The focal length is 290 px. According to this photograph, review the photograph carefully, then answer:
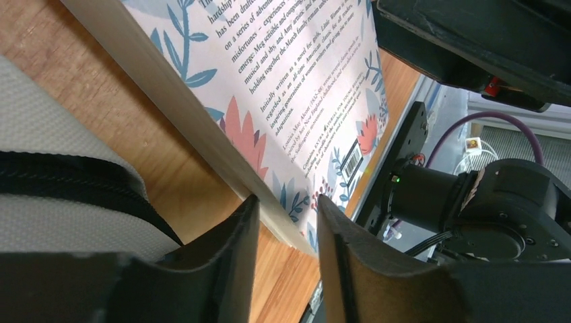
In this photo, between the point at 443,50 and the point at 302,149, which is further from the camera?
the point at 443,50

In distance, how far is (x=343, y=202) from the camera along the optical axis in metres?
0.187

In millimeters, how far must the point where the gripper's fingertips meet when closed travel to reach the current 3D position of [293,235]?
25

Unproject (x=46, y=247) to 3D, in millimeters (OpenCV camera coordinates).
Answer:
(-51, 17, 60)

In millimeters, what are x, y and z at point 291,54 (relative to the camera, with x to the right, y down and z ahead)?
(0, -45, 121)

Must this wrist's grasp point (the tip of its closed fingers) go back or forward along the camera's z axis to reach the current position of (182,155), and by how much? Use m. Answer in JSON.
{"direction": "back", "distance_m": 0.024}

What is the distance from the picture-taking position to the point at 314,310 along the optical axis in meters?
0.272

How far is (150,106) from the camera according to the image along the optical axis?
4.30 inches

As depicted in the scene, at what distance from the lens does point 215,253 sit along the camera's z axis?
2.91 inches

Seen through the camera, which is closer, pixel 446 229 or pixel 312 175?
pixel 312 175

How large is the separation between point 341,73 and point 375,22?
58 mm

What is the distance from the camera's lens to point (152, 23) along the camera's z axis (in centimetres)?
7.7

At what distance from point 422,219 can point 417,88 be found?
0.148 meters

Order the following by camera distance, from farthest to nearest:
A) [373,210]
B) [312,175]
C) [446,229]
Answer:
[373,210], [446,229], [312,175]

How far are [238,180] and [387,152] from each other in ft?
0.714

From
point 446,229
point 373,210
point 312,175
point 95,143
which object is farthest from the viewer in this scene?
point 373,210

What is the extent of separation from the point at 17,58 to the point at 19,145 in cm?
4.7

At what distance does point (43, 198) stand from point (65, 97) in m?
0.044

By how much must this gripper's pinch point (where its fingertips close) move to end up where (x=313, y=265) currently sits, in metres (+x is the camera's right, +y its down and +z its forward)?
(0.021, 0.069, 0.100)

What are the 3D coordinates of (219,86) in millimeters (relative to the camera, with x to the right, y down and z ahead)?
(-24, -26, 97)

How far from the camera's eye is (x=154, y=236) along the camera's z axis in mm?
83

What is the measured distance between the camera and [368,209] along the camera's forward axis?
0.964 ft

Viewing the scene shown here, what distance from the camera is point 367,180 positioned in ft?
0.955

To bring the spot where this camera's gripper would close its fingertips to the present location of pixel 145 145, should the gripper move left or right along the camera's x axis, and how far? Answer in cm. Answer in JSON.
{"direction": "left", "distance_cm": 5.5}

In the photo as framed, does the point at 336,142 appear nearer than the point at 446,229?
Yes

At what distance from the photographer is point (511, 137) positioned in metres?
3.844

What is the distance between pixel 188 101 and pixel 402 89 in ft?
0.848
